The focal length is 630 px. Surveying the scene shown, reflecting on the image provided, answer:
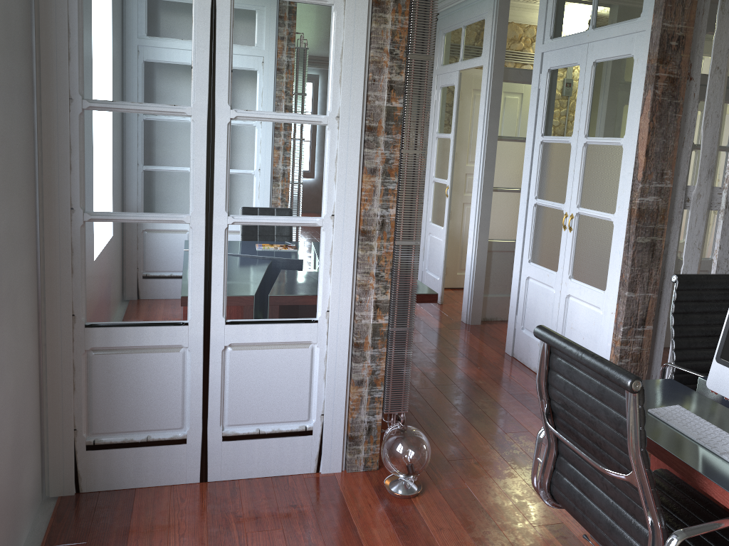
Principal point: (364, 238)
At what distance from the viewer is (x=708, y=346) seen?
2.76 metres

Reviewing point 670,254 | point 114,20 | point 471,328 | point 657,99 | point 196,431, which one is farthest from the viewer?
point 471,328

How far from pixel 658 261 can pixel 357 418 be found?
1.63m

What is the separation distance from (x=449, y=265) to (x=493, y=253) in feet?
3.91

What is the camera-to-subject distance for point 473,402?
12.5 ft

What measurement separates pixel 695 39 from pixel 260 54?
201 centimetres

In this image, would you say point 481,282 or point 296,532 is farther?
point 481,282

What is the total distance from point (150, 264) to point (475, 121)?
4571mm

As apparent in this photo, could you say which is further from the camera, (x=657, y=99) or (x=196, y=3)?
(x=657, y=99)

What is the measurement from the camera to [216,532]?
2427 millimetres

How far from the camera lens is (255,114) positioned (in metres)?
2.56

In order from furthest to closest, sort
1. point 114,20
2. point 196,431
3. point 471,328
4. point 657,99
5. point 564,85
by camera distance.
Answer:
point 471,328 → point 564,85 → point 657,99 → point 196,431 → point 114,20

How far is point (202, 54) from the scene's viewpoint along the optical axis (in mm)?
2465

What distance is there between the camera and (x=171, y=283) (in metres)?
2.60

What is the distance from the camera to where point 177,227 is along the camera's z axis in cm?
257

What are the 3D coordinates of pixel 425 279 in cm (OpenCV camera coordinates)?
(62, 42, 641)

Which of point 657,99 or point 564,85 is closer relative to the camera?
point 657,99

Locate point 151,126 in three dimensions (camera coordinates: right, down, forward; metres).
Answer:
(-0.84, -0.44, 2.48)

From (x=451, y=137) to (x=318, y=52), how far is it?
3372mm

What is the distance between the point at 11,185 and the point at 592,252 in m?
3.06

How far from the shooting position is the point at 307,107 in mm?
2622

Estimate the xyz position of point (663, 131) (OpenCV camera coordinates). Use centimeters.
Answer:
(140, -49, 294)

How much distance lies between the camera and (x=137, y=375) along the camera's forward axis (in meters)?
2.62
